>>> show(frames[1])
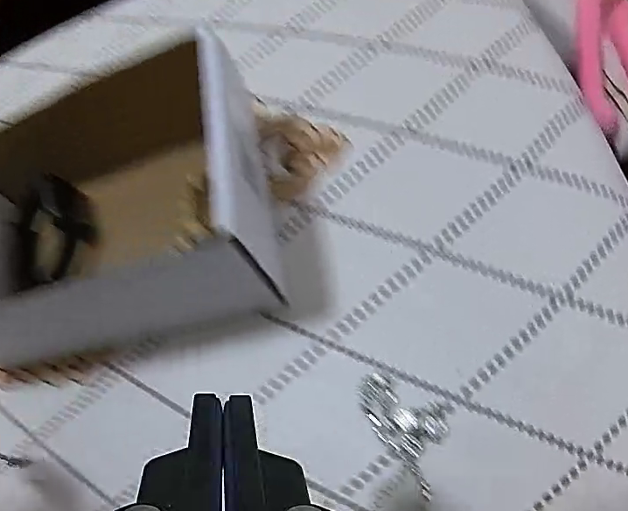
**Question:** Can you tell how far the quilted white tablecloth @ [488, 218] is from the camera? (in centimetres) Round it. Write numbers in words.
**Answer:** twenty-four centimetres

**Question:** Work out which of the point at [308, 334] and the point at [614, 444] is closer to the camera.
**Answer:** the point at [614, 444]

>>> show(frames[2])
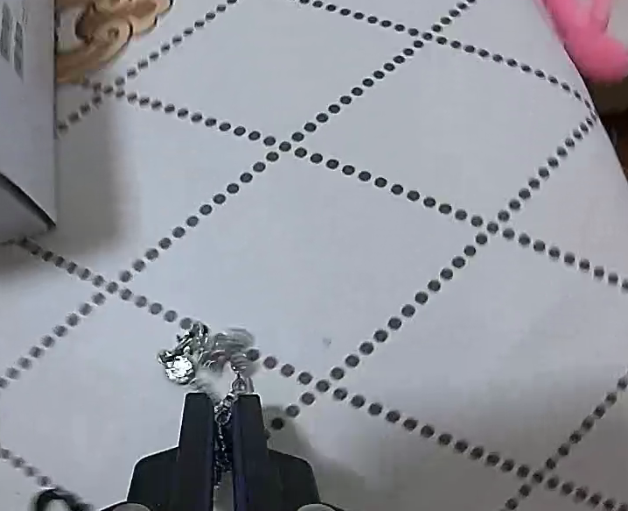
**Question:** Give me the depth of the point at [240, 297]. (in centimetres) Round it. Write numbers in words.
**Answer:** fourteen centimetres

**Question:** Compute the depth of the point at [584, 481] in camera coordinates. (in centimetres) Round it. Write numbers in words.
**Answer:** twelve centimetres

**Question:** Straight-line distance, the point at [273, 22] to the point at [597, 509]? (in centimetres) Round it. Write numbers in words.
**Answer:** eighteen centimetres

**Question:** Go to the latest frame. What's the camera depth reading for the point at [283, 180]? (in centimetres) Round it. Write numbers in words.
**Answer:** fifteen centimetres

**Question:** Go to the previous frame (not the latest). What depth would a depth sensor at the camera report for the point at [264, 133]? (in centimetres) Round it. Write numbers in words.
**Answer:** twenty-nine centimetres

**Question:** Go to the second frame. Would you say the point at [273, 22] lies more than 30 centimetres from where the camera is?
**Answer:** nope

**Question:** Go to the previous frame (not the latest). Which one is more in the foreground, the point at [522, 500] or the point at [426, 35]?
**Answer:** the point at [522, 500]

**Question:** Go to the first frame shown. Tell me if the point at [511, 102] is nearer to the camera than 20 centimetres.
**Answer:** nope

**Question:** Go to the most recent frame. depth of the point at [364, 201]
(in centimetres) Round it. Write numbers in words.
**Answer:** fifteen centimetres

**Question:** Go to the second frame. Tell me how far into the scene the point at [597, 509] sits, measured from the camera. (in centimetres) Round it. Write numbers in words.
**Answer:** twelve centimetres

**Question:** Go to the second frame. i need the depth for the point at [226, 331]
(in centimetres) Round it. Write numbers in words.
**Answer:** fourteen centimetres

